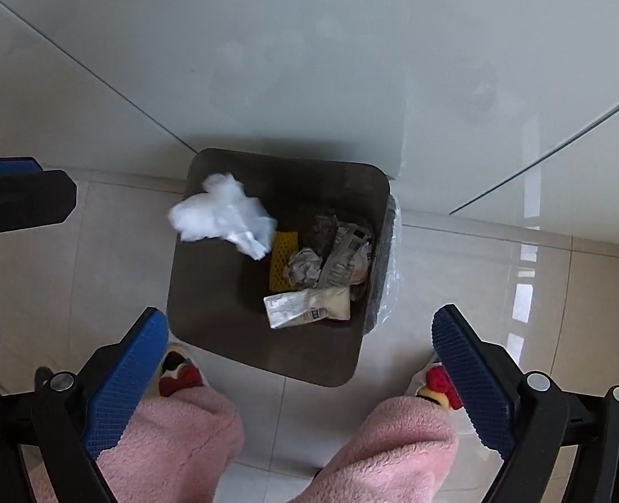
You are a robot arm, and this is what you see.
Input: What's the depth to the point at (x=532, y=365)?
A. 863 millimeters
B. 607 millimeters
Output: B
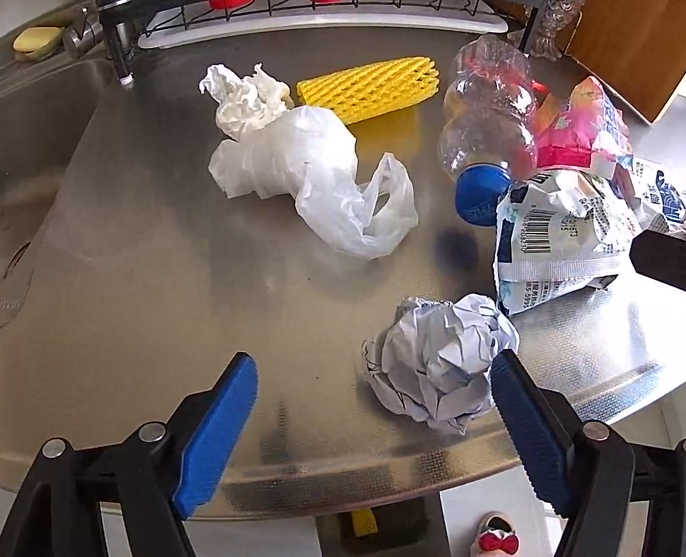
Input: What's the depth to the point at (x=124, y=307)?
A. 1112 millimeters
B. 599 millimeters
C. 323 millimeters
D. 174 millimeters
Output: D
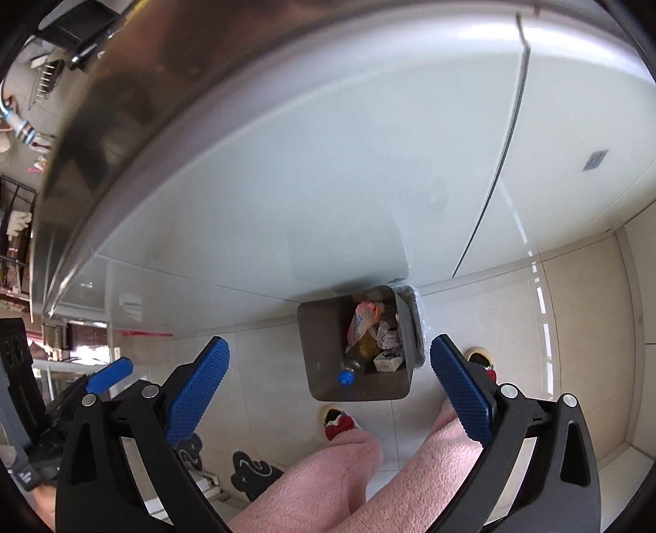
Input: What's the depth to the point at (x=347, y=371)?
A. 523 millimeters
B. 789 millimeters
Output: A
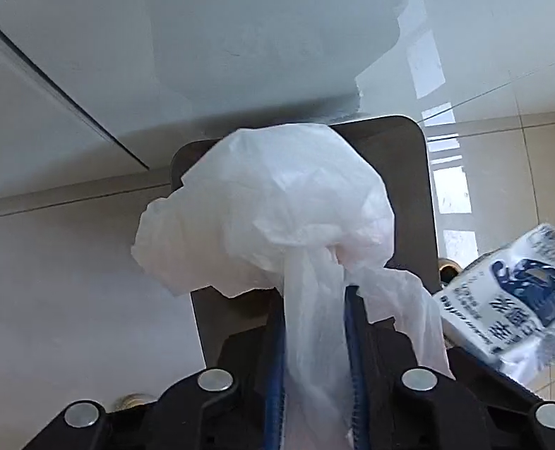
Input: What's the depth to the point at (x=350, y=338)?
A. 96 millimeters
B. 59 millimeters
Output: A
